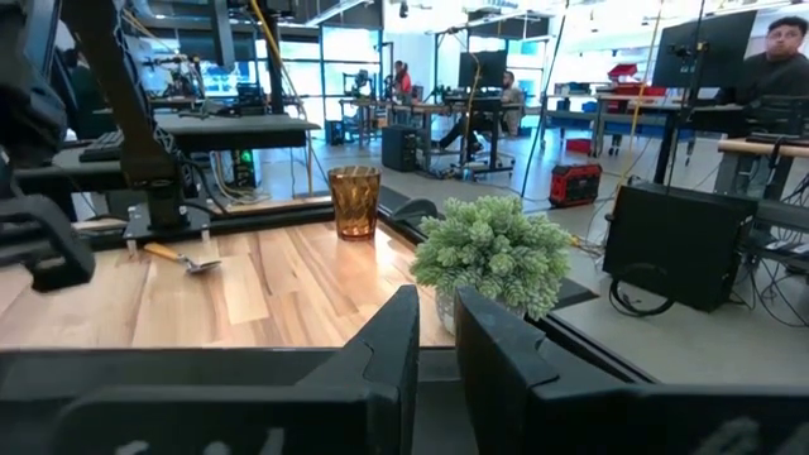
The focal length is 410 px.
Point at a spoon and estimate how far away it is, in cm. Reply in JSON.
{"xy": [183, 258], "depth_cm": 60.4}
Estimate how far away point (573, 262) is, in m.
2.736
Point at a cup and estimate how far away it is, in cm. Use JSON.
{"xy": [354, 200], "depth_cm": 67.5}
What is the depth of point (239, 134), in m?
1.095
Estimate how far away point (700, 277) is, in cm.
209.5
